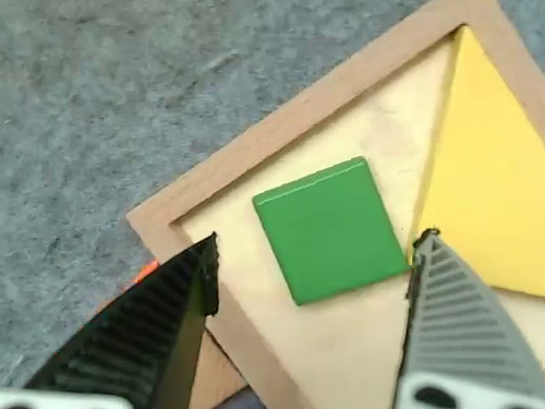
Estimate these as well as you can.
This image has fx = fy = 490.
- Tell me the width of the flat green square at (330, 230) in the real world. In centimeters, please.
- About 3.4 centimeters.
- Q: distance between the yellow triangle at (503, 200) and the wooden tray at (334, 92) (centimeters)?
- About 5.5 centimeters.
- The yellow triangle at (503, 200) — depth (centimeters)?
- About 13.6 centimeters.
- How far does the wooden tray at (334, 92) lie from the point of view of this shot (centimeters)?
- About 13.5 centimeters.
